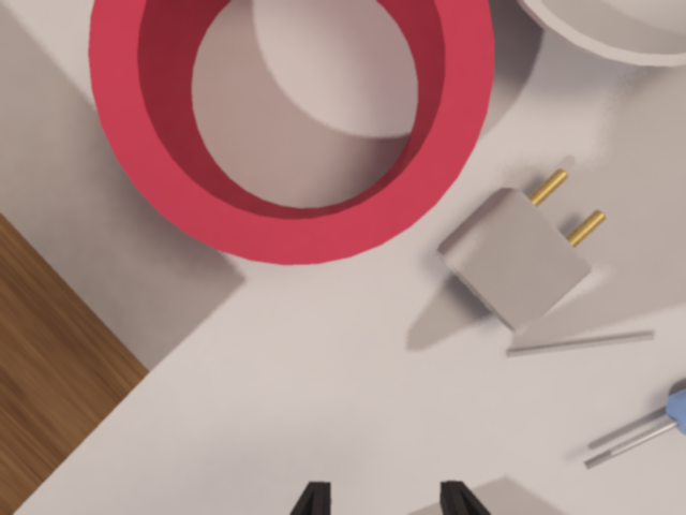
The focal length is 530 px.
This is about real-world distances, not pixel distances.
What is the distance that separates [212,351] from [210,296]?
0.067 ft

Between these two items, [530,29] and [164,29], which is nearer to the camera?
[164,29]

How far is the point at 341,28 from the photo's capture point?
0.174 meters

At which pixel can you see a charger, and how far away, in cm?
(518,254), 16.8 cm

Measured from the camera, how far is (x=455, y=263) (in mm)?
168

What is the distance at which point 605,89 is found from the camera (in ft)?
0.582

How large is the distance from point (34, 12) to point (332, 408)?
0.169 meters

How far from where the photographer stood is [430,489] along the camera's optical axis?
20.0 centimetres

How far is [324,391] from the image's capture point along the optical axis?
194mm

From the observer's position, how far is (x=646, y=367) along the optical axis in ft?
0.632

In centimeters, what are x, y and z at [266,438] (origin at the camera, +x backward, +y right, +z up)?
(-19.6, -2.9, -6.7)

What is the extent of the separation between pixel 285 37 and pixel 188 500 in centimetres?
17.2

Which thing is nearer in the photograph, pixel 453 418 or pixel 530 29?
pixel 530 29

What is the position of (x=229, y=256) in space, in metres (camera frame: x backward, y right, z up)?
(-0.186, -0.040, 0.000)

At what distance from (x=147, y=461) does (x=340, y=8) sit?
0.577 ft

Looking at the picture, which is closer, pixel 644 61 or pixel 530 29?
pixel 644 61

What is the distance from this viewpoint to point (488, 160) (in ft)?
0.593

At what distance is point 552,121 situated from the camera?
0.179 metres
